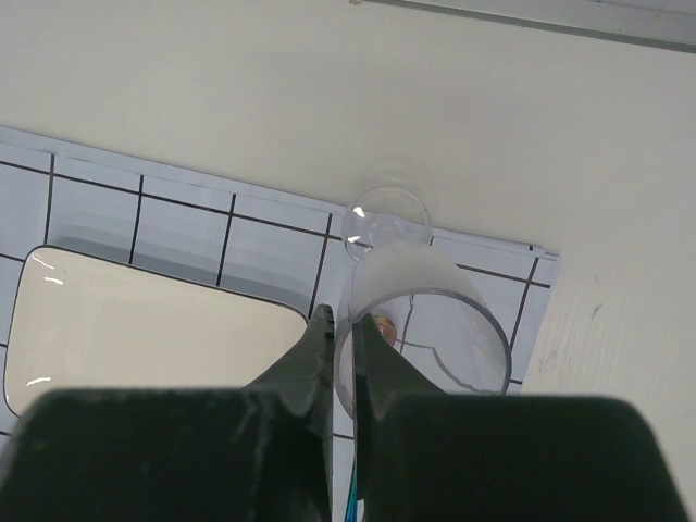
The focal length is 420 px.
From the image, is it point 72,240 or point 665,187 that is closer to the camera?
point 665,187

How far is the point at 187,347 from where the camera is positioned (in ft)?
1.176

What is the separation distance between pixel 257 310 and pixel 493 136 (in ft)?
0.755

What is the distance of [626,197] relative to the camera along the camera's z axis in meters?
0.325

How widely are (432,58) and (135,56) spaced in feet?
0.810

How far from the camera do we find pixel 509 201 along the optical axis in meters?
0.333

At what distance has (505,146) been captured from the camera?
1.083ft

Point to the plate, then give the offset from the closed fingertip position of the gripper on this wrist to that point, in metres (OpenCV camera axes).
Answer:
(140, 317), offset (-0.177, 0.028, 0.210)

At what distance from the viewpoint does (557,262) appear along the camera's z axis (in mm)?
331

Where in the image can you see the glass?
(435, 317)

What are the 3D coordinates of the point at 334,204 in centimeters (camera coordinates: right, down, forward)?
(-1.2, -4.8, 34.5)

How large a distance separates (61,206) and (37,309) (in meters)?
0.092

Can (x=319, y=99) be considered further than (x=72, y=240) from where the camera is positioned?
No

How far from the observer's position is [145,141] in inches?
14.10

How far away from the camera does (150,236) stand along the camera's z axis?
364 mm

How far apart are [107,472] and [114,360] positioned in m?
0.392

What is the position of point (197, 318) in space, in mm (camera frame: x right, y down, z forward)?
(-127, 45, 353)

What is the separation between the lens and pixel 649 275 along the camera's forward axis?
0.328 metres
